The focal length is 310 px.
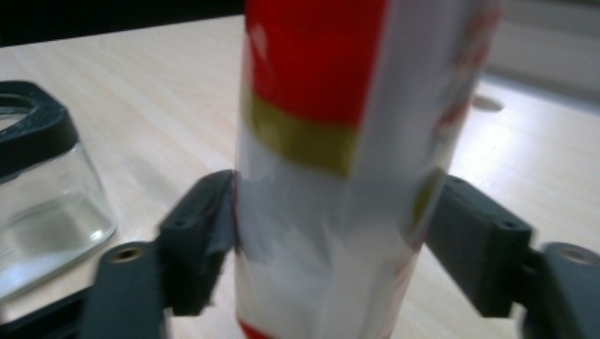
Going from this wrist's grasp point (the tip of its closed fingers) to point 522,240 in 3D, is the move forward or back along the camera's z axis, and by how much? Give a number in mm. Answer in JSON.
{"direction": "back", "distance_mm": 47}

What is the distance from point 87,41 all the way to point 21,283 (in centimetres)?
45.6

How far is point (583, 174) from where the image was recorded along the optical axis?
272 mm

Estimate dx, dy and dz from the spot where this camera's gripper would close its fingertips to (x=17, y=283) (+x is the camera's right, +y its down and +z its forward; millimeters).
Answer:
(-160, 55, 52)

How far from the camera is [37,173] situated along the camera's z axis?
136mm

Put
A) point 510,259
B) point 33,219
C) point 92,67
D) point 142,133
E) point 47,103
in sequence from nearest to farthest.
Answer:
point 510,259 < point 47,103 < point 33,219 < point 142,133 < point 92,67

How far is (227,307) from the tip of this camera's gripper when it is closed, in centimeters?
9.3

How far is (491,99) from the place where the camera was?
0.39 m

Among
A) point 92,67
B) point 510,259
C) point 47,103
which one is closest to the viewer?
point 510,259

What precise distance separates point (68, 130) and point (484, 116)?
38.5 centimetres

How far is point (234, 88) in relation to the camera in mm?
376

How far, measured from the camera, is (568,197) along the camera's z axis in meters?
0.25

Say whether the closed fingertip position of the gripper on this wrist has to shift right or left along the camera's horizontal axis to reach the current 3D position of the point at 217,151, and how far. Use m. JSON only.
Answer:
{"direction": "left", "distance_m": 0.081}

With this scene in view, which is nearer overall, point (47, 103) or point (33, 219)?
point (47, 103)

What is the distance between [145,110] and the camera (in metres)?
0.32

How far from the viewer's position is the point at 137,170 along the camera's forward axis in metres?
0.24

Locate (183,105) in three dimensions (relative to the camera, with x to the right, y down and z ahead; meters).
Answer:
(-0.127, -0.070, 0.335)

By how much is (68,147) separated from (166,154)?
0.394 feet

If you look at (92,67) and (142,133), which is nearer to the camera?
(142,133)

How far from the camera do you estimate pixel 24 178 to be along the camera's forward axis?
13.3 centimetres

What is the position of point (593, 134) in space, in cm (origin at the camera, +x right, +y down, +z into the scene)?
(31.8, -3.7, 33.1)

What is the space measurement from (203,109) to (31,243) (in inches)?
7.50

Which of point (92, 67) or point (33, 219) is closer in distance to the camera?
point (33, 219)

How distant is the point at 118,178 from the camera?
0.772 feet

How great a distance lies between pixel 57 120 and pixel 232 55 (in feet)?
1.20

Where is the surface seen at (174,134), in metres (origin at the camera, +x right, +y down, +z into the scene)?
(-0.116, -0.032, 0.287)

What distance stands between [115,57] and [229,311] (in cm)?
43.4
